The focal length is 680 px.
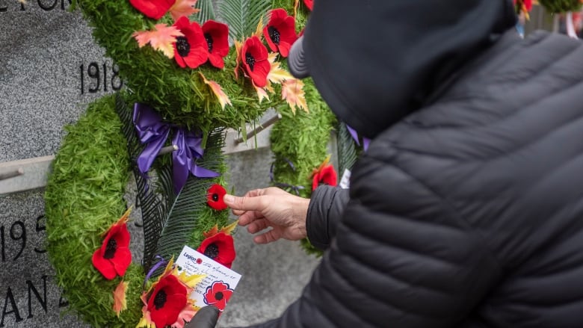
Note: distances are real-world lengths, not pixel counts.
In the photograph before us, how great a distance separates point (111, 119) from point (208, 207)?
46 centimetres

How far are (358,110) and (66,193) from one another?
44.6 inches

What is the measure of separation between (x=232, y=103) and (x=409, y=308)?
3.88 feet

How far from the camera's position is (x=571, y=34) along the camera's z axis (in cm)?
374

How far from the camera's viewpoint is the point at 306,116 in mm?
2871

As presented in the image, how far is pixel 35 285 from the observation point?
235cm

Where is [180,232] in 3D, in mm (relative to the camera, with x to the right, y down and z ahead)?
(-370, 229, 2252)

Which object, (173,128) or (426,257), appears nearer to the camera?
(426,257)

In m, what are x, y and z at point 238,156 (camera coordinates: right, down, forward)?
(-0.24, -0.03, 3.11)

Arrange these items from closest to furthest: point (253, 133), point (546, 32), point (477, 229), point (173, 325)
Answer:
point (477, 229), point (546, 32), point (173, 325), point (253, 133)

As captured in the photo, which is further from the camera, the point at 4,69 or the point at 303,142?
the point at 303,142

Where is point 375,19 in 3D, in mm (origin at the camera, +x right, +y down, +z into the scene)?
(142, -244, 1139)

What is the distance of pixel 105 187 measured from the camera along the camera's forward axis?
79.6 inches

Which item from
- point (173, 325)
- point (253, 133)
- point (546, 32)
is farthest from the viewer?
point (253, 133)

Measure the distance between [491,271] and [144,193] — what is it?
140 centimetres

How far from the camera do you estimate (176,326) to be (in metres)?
2.17

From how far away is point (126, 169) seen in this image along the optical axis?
6.98ft

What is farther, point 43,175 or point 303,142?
point 303,142

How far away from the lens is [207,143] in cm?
233

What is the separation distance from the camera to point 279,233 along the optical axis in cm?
233

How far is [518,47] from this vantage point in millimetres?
1118

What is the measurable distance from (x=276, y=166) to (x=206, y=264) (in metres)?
0.78

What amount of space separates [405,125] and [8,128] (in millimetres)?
1635
